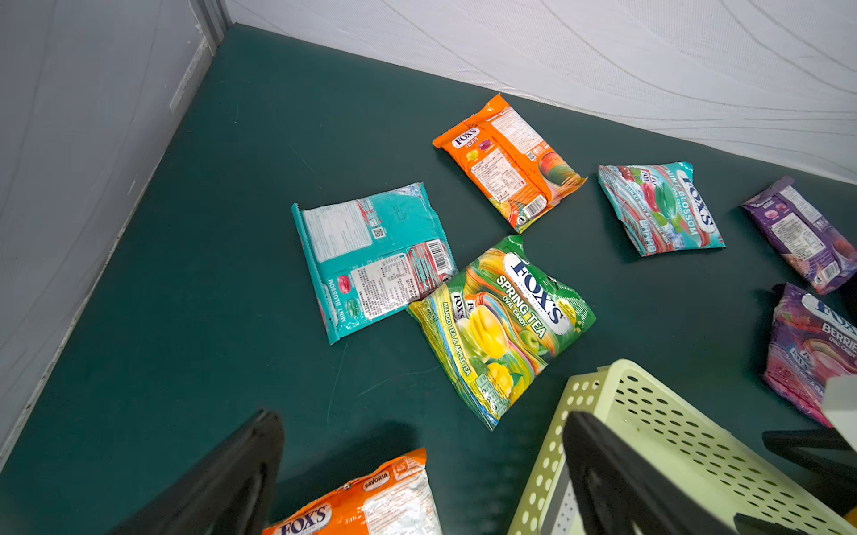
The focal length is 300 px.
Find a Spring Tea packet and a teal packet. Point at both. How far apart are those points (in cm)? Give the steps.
Spring Tea packet: at (504, 316), depth ≈ 31.2 cm
Teal packet: at (373, 242), depth ≈ 31.2 cm
Offset in the image plane ≈ 15.4 cm
Depth offset = 31.2 - 31.2 = 0.0 cm
Total distance = sqrt(offset in the image plane^2 + depth offset^2) = sqrt(15.4^2 + 0.0^2) = 15.4 cm
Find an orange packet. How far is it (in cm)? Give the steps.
Location: (519, 171)
Opposite edges: (468, 118), (553, 207)
Size in the image = sqrt((553 - 468)^2 + (207 - 118)^2) = 123 px
Real size ≈ 16.2 cm
Distance from the camera = focal length * real size / size in the image = 300 * 16.2 / 123 = 39.5 cm
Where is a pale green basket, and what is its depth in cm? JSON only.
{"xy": [712, 467], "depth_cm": 26.2}
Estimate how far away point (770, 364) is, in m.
0.349
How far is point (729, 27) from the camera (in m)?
0.371
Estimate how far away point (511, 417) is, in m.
0.298
